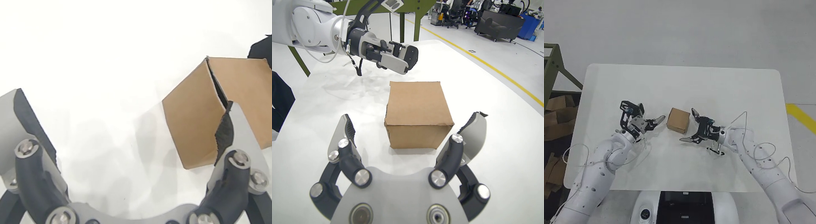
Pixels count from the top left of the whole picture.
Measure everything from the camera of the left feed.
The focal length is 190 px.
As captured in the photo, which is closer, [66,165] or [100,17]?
[66,165]

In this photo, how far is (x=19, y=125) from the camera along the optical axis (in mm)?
80

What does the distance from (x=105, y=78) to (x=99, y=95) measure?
0.076 feet

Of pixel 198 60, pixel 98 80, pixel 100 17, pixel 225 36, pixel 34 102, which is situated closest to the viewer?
pixel 34 102

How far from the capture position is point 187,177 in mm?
192

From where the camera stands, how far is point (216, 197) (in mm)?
69

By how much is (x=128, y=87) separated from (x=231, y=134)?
13.5 centimetres

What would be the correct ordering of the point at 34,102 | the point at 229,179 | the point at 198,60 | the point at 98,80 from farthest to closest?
the point at 198,60
the point at 98,80
the point at 34,102
the point at 229,179

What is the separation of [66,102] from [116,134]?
0.057m

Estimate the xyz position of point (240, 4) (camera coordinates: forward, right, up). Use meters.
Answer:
(0.417, 0.246, 0.250)

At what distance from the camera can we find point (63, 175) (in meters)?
0.157

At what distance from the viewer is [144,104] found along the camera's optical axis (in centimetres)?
21.2

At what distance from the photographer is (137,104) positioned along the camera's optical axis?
0.685ft

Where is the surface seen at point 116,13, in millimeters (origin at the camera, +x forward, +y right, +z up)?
(264, -29, 143)

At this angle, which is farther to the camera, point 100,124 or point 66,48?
point 66,48

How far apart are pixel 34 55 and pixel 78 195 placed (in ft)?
0.478

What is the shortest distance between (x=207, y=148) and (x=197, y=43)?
7.75 inches

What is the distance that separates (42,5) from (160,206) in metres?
0.267

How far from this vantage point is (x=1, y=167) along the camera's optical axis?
0.258 ft

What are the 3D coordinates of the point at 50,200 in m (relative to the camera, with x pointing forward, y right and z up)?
(0.068, -0.030, -0.031)

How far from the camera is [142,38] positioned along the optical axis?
0.847 feet

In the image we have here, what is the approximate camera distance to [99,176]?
0.543 ft

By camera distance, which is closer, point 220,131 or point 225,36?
point 220,131
